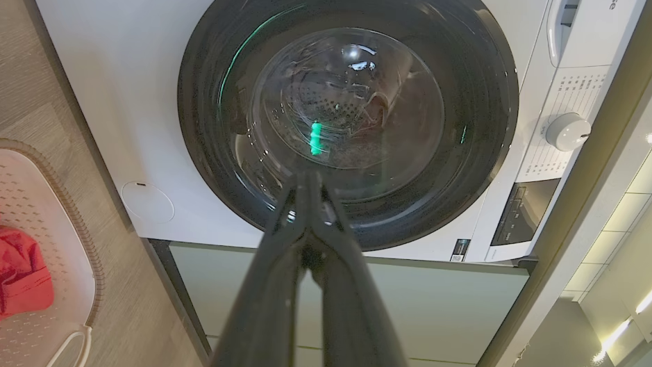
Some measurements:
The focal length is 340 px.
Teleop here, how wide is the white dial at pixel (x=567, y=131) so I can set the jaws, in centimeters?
5.6 cm

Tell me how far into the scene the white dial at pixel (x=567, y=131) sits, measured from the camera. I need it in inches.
18.4 in

